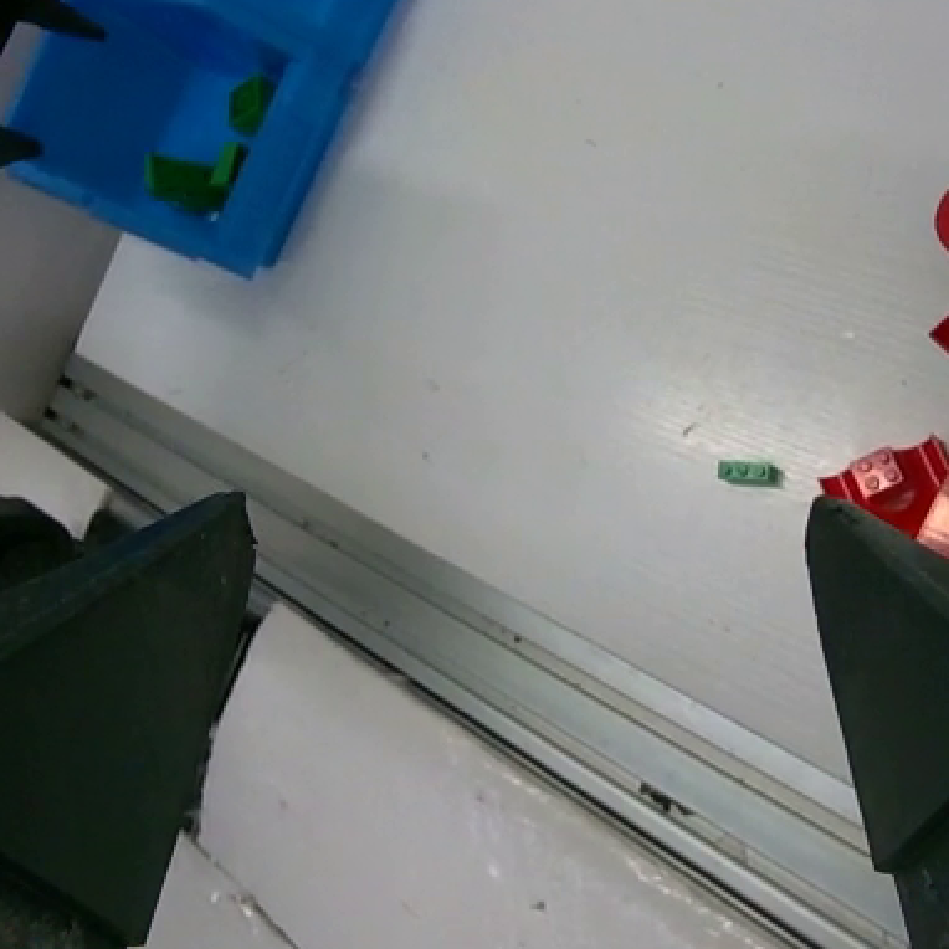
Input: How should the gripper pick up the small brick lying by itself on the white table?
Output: Close the fingers gently on its opposite sides, keeping clear of the red pieces nearby.
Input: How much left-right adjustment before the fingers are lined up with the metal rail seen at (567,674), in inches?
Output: Compared with the fingertips, the metal rail seen at (567,674) sits off to the side by 0.3 inches to the right.
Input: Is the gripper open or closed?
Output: It is open.
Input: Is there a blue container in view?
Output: Yes, there is a blue container at the upper left.
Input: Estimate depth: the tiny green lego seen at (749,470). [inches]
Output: In camera coordinates, the tiny green lego seen at (749,470) has a depth of 16.8 inches.
